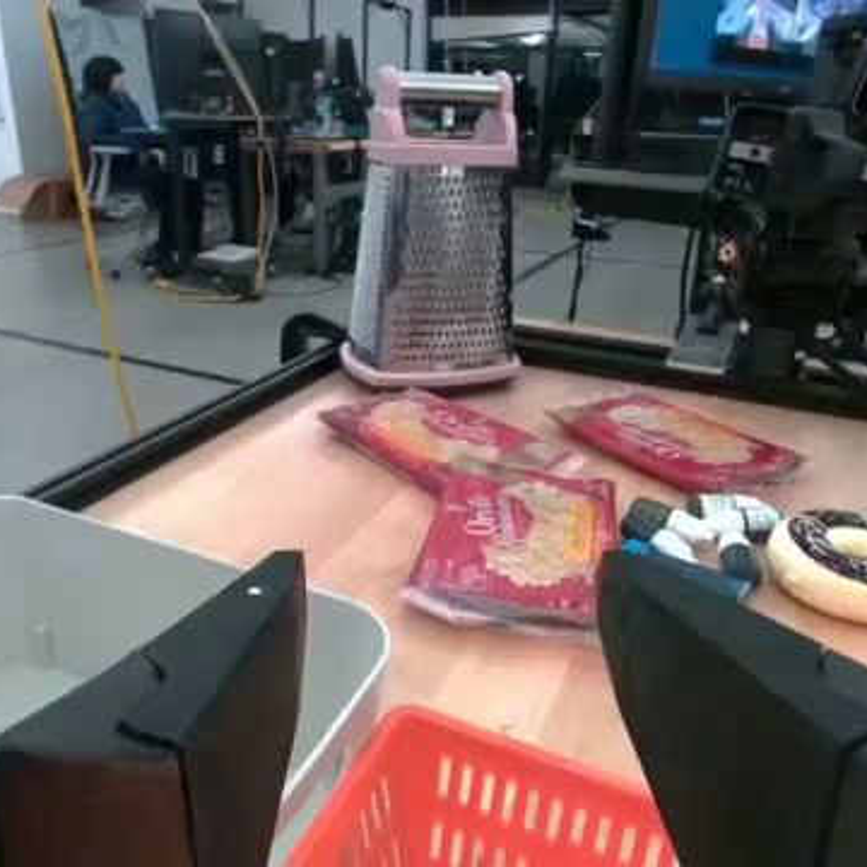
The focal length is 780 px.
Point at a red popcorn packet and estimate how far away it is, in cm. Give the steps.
Location: (677, 446)
Opposite edges: (573, 405), (772, 483)
Size in the image = √((772 − 573)² + (483 − 405)²) = 214 px
Real size ≈ 16.0 cm
Depth = focal length × real size / size in the image = 780 × 16.0 / 214 = 58.3 cm
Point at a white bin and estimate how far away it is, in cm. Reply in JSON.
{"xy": [30, 569], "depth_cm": 31.6}
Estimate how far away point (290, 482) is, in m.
0.519
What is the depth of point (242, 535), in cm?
45.5
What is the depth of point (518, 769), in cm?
23.3
